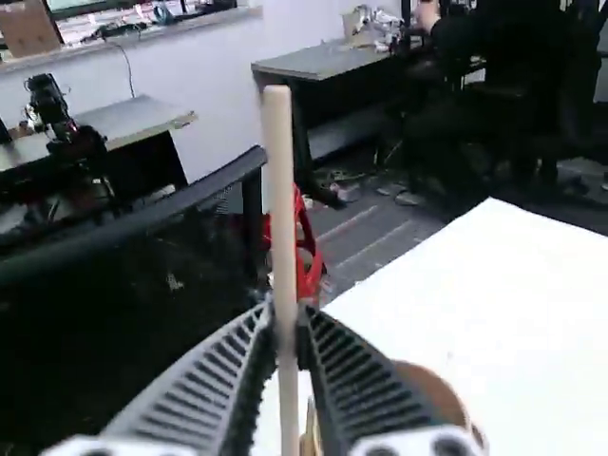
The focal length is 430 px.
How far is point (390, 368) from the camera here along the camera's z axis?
95 mm

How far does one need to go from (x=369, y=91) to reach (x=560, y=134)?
51.96 inches

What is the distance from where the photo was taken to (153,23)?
2025mm

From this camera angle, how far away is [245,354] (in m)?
0.101

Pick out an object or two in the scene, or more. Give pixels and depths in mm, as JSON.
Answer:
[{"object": "black chair", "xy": [124, 286], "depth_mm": 504}, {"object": "wooden chopstick", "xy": [277, 210], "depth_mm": 116}]

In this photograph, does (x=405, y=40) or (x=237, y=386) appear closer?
(x=237, y=386)

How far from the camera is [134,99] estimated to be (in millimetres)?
2013

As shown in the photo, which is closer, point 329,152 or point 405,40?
point 405,40

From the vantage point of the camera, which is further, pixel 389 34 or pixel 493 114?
pixel 389 34

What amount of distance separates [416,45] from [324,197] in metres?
0.889

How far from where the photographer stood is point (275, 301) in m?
0.122

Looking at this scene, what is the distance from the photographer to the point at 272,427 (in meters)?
0.420

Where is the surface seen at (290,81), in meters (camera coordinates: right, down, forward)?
(-0.076, -0.781, 2.264)

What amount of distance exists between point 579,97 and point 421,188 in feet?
3.098

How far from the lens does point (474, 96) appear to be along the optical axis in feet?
5.789

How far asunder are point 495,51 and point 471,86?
154 millimetres

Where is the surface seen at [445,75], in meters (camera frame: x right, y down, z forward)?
(0.606, -0.664, 1.858)

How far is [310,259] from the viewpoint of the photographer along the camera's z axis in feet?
5.712
